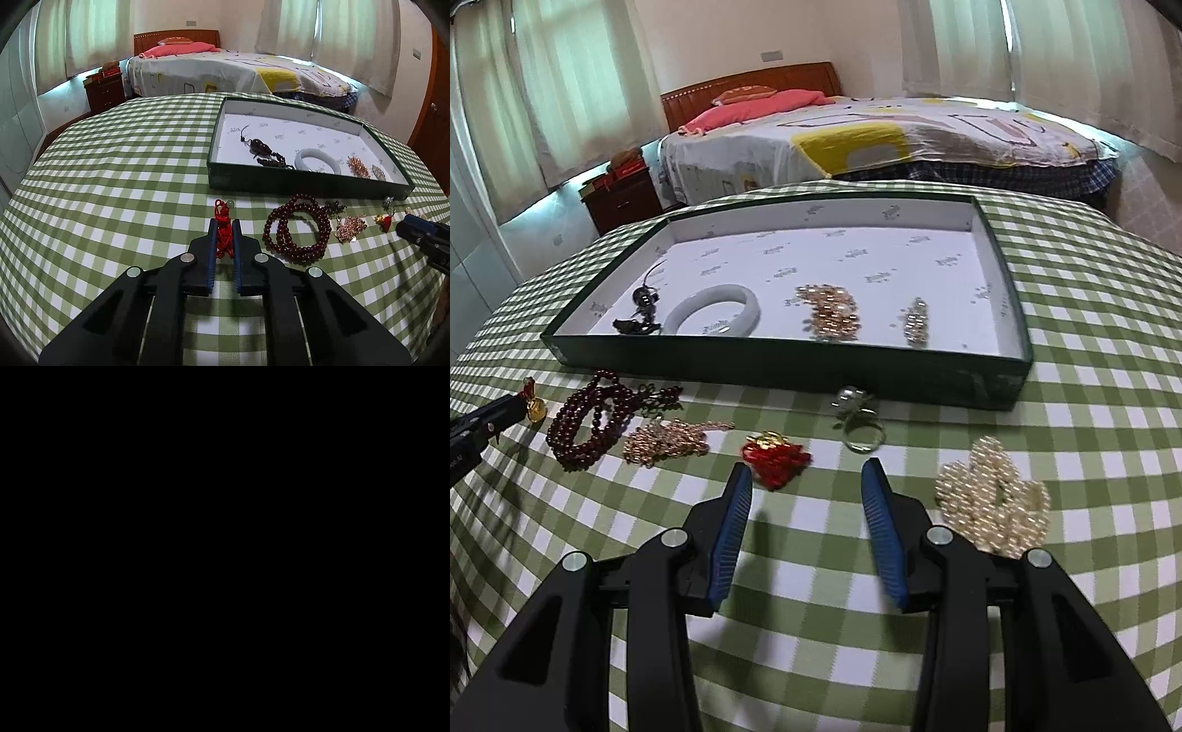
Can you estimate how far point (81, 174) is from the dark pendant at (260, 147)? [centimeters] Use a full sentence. Between the dark pendant at (260, 147) and point (81, 174), the distance is 26.2 centimetres.
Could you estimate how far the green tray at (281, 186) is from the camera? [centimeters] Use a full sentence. As far as I can tell, the green tray at (281, 186) is 16.9 centimetres from the camera.
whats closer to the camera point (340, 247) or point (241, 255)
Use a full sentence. The nearer to the camera, of point (340, 247) and point (241, 255), is point (241, 255).
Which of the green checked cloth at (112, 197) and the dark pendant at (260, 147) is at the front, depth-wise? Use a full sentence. Of the green checked cloth at (112, 197) and the dark pendant at (260, 147), the shallower in depth is the green checked cloth.
